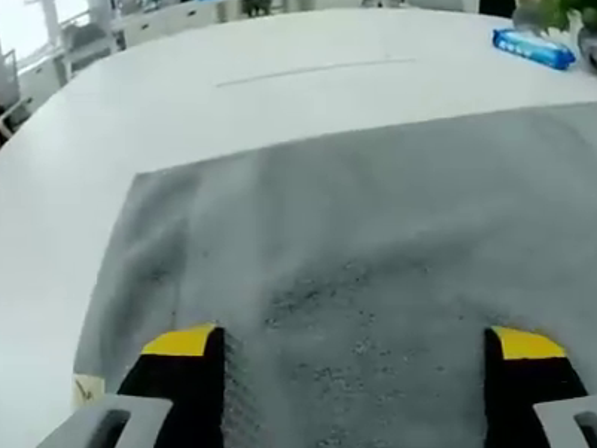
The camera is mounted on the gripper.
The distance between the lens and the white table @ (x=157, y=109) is 33 centimeters.
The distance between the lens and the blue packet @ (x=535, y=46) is 39 centimeters.
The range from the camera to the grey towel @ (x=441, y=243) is 15 centimeters.
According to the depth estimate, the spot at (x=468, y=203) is 16 centimeters from the camera.
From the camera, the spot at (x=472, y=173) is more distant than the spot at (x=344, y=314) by 5 centimeters.
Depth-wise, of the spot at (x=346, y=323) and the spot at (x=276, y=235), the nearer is the spot at (x=346, y=323).
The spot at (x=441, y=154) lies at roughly 20 centimeters from the camera.
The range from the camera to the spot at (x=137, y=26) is 192 centimeters.
